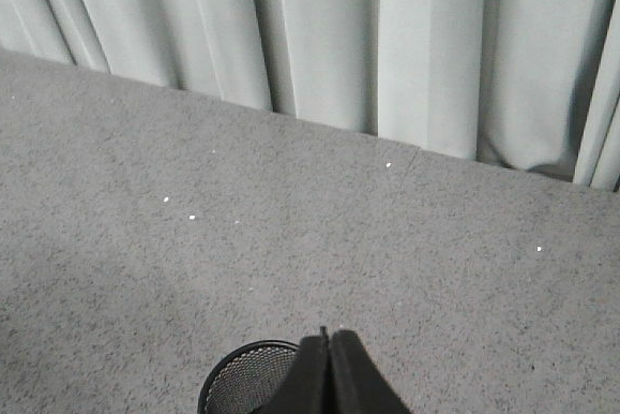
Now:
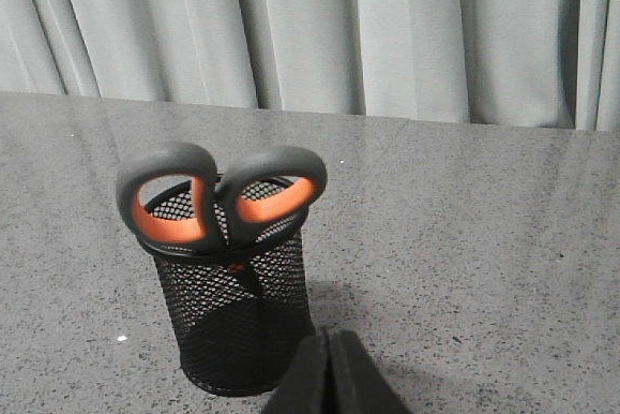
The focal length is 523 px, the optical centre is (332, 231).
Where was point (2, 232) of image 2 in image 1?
[54, 286]
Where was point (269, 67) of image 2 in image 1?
[283, 71]
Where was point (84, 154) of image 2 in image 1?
[108, 173]
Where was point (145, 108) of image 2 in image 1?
[159, 101]
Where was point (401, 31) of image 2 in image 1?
[419, 74]
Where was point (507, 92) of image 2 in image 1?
[516, 130]
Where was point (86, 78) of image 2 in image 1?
[93, 52]
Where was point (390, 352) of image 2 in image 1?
out of view
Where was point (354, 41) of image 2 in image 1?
[372, 62]
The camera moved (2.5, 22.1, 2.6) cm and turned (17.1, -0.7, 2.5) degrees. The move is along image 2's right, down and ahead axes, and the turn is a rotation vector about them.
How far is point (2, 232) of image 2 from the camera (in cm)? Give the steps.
Same point in image 1: (54, 286)
Lens distortion: small
Without the rotation = (54, 286) rotated by (-17.1, 0.7, -2.5) degrees = (46, 467)
Parallax in y = 467 - 232 = 235 px
Pixels from centre = 467 - 231 = 236 px
Depth = (focal length · move down - pixels from centre · move ahead) / parallax = (523 · 22.1 - 236 · 2.6) / 235 = (11558.3 - 613.6) / 235 = 10944.7 / 235 = 46.6 cm
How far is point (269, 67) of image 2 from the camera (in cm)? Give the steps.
Same point in image 1: (283, 71)
Lens distortion: small
Without the rotation = (283, 71) rotated by (-17.1, 0.7, -2.5) degrees = (288, 234)
Parallax in y = 234 - 67 = 167 px
Pixels from centre = 234 - 231 = 3 px
Depth = (focal length · move down - pixels from centre · move ahead) / parallax = (523 · 22.1 - 3 · 2.6) / 167 = (11558.3 - 7.8) / 167 = 11550.5 / 167 = 69.2 cm
